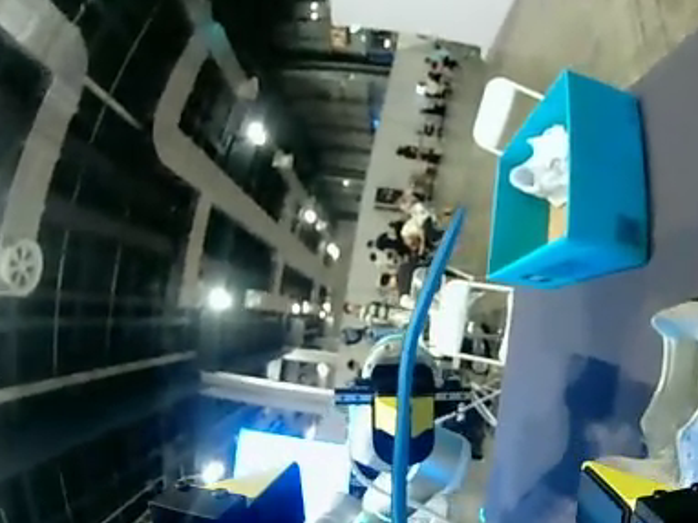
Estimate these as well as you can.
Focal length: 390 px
> how far away is the spot at column 514, row 381 from the camera in this shot
[meters]
0.88 metres
> How far is the spot at column 285, row 88 located from the spot at column 428, row 33 in meters?
3.21 metres
> how far is it the spot at column 148, row 328 to the spot at column 395, row 108
[meters]
5.74 metres
> distance camera the spot at column 285, row 88
[meters]
7.41 metres
> Distance, the spot at column 143, row 147 to the spot at column 675, row 178 in meters?
5.77 metres
> Check whether the distance from the camera to the spot at column 395, row 108 is below 3.2 metres. True or false?
false
> Depth of the spot at column 675, row 178 from the viewer in meters?
0.38 metres
